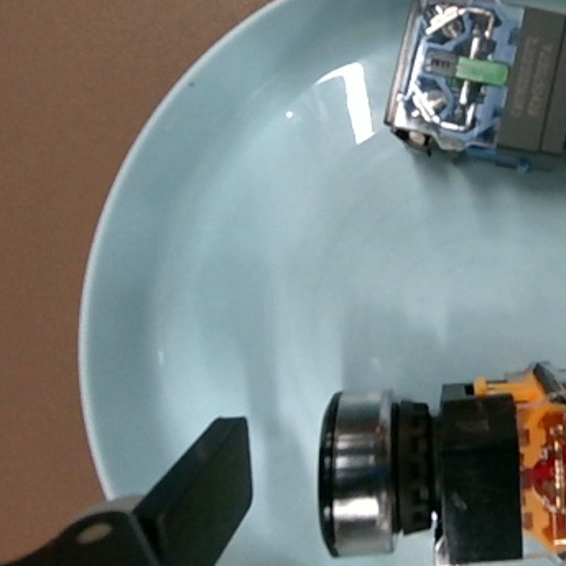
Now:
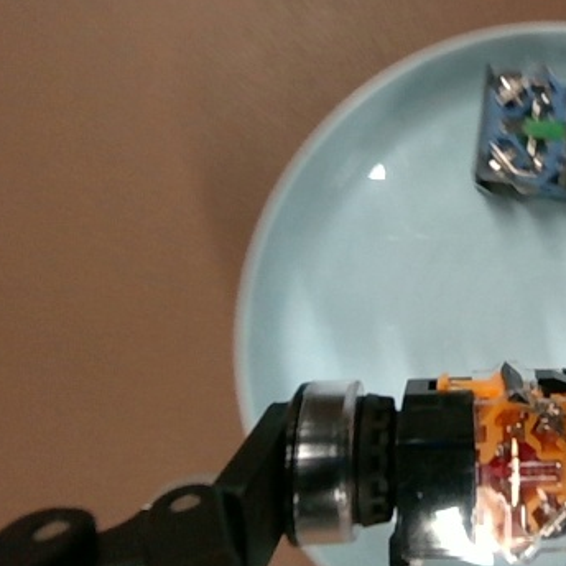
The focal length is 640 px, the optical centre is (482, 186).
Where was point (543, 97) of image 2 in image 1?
[485, 31]
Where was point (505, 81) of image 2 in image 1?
[441, 8]
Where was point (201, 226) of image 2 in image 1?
[56, 174]
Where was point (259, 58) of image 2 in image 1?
out of view
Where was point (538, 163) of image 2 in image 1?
[470, 114]
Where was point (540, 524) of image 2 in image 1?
moved
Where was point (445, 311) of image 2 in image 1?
[353, 297]
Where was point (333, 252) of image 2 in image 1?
[217, 216]
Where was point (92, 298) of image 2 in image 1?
out of view
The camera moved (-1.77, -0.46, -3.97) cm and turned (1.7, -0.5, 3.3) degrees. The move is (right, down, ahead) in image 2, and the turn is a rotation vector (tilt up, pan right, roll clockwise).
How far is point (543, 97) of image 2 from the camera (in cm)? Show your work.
In image 1: (485, 31)
Lens distortion: small
Without the rotation = (485, 31) rotated by (-1.7, 0.5, -3.3) degrees = (482, 51)
Parallax in x = 482 - 543 = -61 px
Pixels from centre = 482 - 482 = 0 px
Depth = (focal length · move right - pixels from centre · move ahead) / parallax = (640 · (-1.77) - 0 · (-3.97)) / (-61) = (-1132.8 - 0) / (-61) = -1132.8 / (-61) = 18.6 cm
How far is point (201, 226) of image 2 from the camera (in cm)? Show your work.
In image 1: (56, 174)
Lens distortion: small
Without the rotation = (56, 174) rotated by (-1.7, 0.5, -3.3) degrees = (64, 217)
Parallax in x = 64 - 201 = -137 px
Pixels from centre = 64 - 482 = -418 px
Depth = (focal length · move right - pixels from centre · move ahead) / parallax = (640 · (-1.77) - (-418) · (-3.97)) / (-137) = (-1132.8 - 1659.46) / (-137) = -2792.26 / (-137) = 20.4 cm
